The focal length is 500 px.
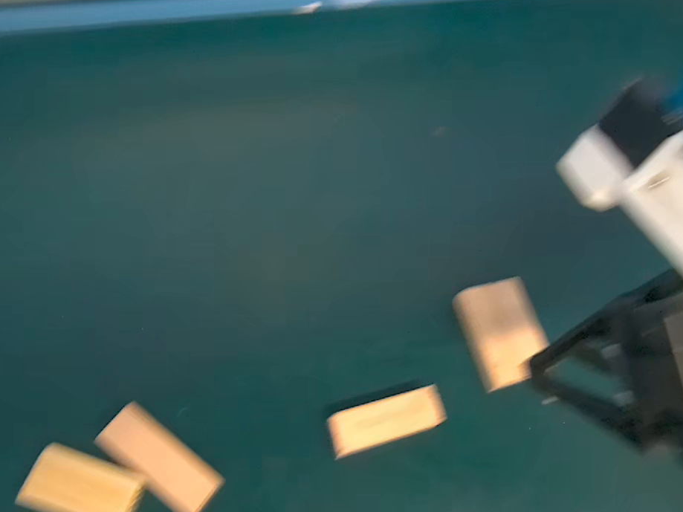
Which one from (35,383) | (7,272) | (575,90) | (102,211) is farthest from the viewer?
(575,90)

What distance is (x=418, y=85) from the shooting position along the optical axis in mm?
506

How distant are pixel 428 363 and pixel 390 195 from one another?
14.4 centimetres

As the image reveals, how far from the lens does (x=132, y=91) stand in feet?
1.486

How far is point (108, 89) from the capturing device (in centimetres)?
45.0

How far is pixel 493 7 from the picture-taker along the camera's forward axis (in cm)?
57.9

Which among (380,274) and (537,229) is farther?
(537,229)

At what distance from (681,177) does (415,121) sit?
0.986ft

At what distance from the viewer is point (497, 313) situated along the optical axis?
0.384 meters

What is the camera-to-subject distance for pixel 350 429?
327 millimetres

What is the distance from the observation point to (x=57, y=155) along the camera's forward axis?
41.3 cm

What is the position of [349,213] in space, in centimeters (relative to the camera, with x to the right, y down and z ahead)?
(0.8, -3.0, 42.5)

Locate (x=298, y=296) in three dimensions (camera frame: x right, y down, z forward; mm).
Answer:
(-32, 32, 383)

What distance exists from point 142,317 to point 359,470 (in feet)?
0.599

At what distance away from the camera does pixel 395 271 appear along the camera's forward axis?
0.405 m

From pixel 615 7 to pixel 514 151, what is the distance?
28.5 cm

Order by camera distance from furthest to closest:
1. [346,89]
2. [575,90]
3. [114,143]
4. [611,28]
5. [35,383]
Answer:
[611,28] → [575,90] → [346,89] → [114,143] → [35,383]

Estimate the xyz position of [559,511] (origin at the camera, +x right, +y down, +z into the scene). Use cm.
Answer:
(15.5, 16.9, 33.2)

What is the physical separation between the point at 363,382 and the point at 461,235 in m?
0.152

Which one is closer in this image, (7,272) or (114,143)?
(7,272)

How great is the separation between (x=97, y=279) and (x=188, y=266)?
62 millimetres

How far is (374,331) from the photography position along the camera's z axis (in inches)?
14.88

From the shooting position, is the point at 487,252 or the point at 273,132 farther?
the point at 273,132
